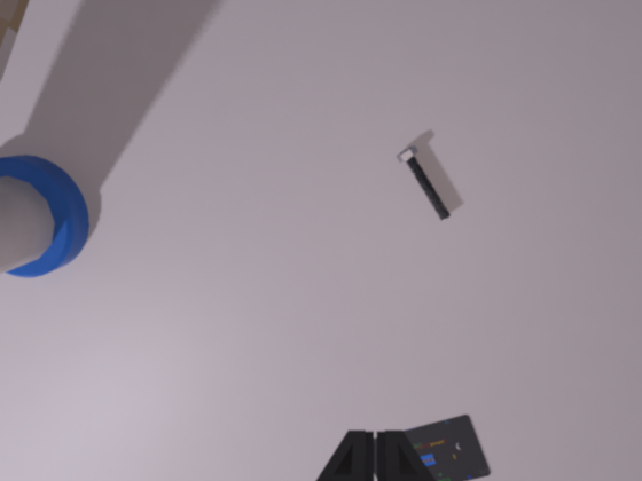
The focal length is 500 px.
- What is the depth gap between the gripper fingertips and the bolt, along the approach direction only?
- The along-axis distance from the fingertips to the bolt works out to 8.0 inches.
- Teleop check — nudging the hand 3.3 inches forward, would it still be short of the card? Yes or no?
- Yes.
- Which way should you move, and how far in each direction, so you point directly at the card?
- Aiming the tool tip at the card without moving forward requires 2.2 inches to the right and 6.6 inches down.
